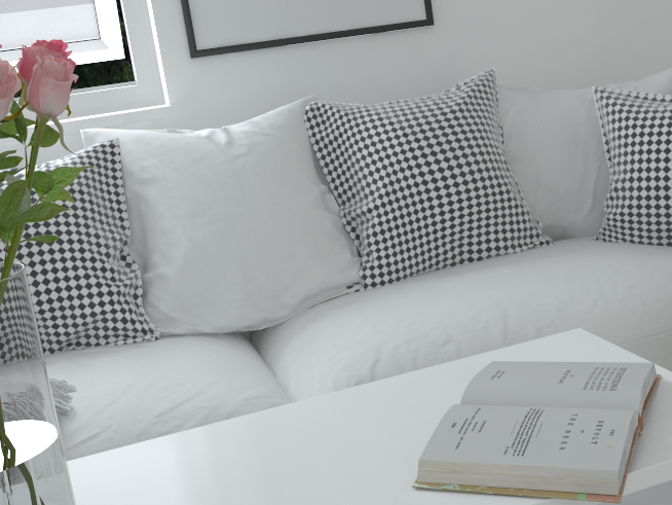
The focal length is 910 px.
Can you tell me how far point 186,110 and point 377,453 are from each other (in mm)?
1603

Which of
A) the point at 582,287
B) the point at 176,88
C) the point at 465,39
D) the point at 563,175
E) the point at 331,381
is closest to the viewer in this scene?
the point at 331,381

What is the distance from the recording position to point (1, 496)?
0.98 m

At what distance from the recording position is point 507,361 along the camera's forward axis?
129 cm

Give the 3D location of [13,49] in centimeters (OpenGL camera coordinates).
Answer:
(-100, 63, -287)

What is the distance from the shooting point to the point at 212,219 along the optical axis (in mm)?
2052

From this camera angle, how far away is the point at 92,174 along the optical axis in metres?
2.10

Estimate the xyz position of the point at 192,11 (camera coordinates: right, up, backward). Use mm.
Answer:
(-390, 655, -2481)

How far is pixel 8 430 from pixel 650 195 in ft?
5.09

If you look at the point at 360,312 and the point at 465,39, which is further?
the point at 465,39

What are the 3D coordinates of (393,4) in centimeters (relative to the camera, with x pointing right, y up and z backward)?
(17, 72, -263)

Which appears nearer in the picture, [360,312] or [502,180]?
[360,312]

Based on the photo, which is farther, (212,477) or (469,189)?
(469,189)

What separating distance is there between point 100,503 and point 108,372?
679 mm

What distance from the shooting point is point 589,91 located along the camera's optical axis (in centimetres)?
236

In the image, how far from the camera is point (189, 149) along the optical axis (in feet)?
7.01

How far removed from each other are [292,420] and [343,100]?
1.52m

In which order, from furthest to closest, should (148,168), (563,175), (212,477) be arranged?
(563,175)
(148,168)
(212,477)

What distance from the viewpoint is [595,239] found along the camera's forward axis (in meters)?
2.22

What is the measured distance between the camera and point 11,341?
975mm

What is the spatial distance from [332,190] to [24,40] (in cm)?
126

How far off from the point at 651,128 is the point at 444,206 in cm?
51

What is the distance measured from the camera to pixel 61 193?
3.51 ft
